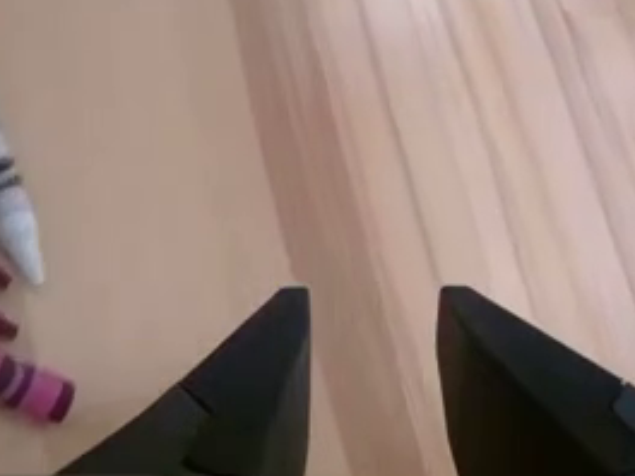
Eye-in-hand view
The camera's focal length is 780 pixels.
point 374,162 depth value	0.22 m
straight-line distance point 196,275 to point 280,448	0.11 m
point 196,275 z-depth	0.18 m
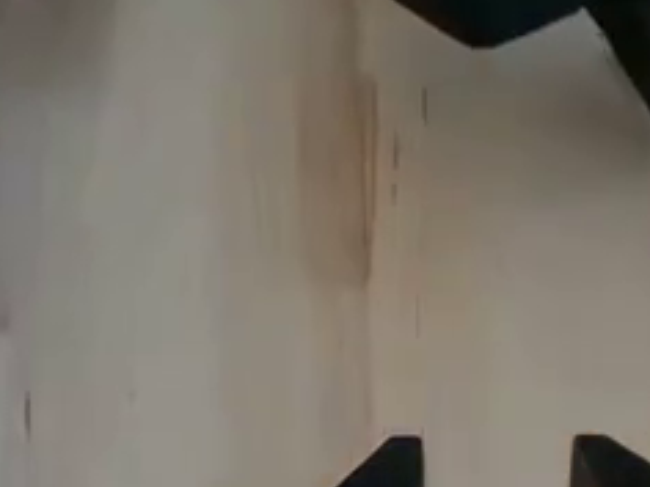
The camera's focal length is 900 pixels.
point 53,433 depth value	0.22 m
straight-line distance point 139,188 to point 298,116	0.05 m
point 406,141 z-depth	0.28 m
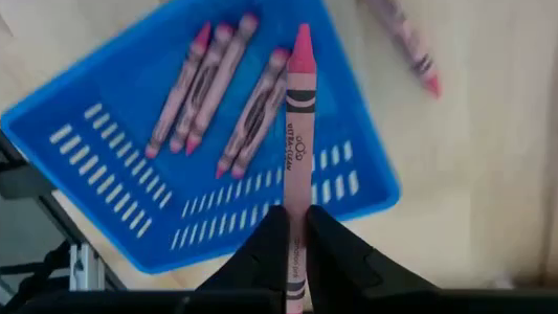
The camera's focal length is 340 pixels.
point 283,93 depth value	0.18 m
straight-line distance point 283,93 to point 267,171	0.05 m
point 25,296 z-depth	0.38 m
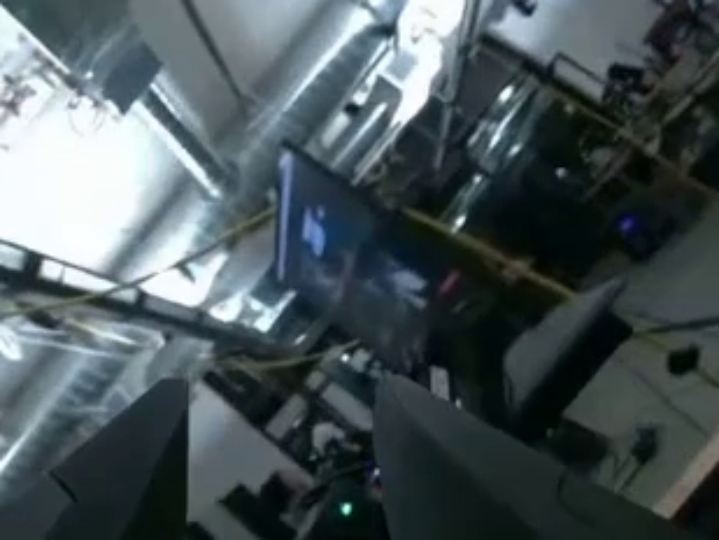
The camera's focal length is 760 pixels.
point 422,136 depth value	5.07 m
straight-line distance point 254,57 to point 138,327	1.74 m
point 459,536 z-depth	0.08 m
